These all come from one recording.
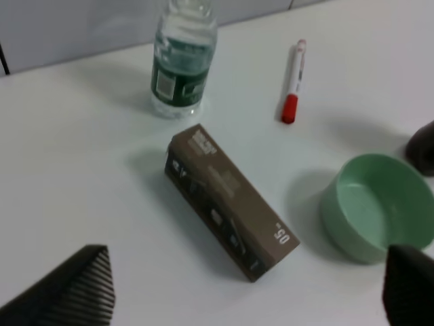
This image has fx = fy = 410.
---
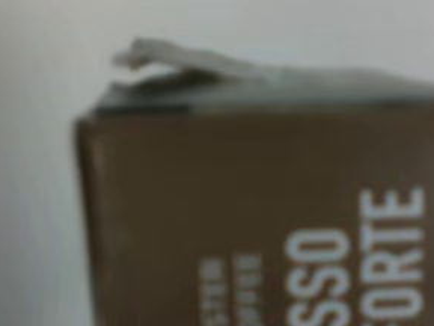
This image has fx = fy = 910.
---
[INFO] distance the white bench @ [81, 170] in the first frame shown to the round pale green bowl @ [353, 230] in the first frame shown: 27 cm.
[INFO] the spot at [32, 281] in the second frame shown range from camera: 23 cm.
